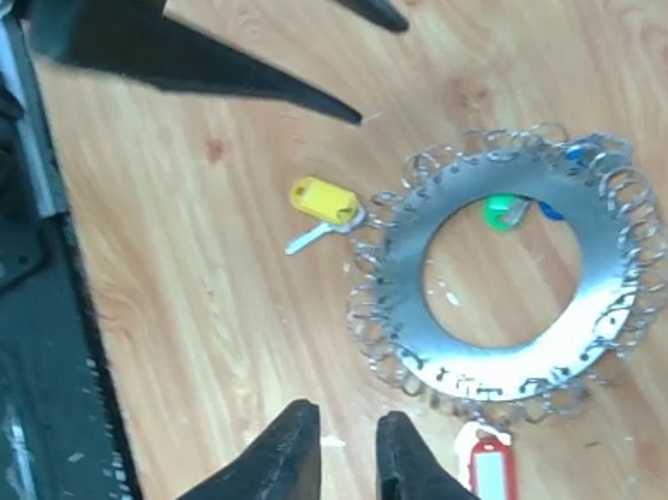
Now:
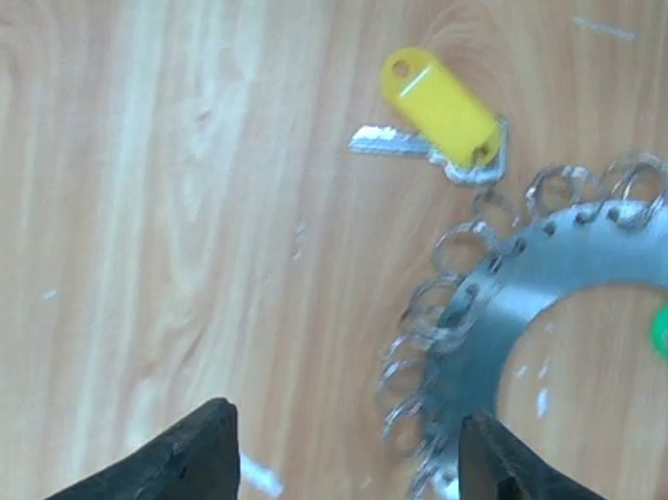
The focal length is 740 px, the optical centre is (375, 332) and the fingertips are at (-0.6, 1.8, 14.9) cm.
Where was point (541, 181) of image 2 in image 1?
[375, 208]
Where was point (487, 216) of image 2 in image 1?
[366, 236]
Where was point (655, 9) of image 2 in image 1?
[382, 94]
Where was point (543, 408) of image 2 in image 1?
[456, 301]
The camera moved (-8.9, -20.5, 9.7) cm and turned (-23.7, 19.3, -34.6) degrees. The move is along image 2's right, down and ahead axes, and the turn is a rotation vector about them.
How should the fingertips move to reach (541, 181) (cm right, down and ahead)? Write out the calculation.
Same point in image 1: (375, 208)
Lens distortion: small
With the camera's turn undone = (375, 208) rotated by (23.7, -19.3, 34.6) degrees = (301, -202)
Disparity in y = -202 − 181 = -383 px
Pixels from centre = -202 − 332 = -534 px
Depth = (focal length × move down − pixels from centre × move ahead) ÷ disparity = (740 × (-20.5) − (-534) × 9.7) ÷ (-383) = (-15170 − (-5179.8)) ÷ (-383) = -9990.2 ÷ (-383) = 26.1 cm
Right of the camera = (x − centre x) × depth ÷ focal length = (541 − 375) × 26.1 ÷ 740 = 5.9 cm
Down from the camera = (y − centre y) × depth ÷ focal length = (181 − 332) × 26.1 ÷ 740 = -5.3 cm
Offset = (right, down, depth) − fingertips = (5.9, -5.3, 26.1) − (-0.6, 1.8, 14.9) = (6.5, -7.1, 11.2) cm
Between the fingers? no
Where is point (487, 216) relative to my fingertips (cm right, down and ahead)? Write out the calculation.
Same point in image 1: (366, 236)
Lens distortion: small
With the camera's turn undone = (366, 236) rotated by (23.7, -19.3, 34.6) degrees = (273, -179)
Disparity in y = -179 − 216 = -395 px
Pixels from centre = -179 − 332 = -511 px
Depth = (focal length × move down − pixels from centre × move ahead) ÷ disparity = (740 × (-20.5) − (-511) × 9.7) ÷ (-395) = (-15170 − (-4956.7)) ÷ (-395) = -10213.3 ÷ (-395) = 25.9 cm
Right of the camera = (x − centre x) × depth ÷ focal length = (487 − 375) × 25.9 ÷ 740 = 3.9 cm
Down from the camera = (y − centre y) × depth ÷ focal length = (216 − 332) × 25.9 ÷ 740 = -4.1 cm
Offset = (right, down, depth) − fingertips = (3.9, -4.1, 25.9) − (-0.6, 1.8, 14.9) = (4.5, -5.9, 11.0) cm
Between the fingers? no
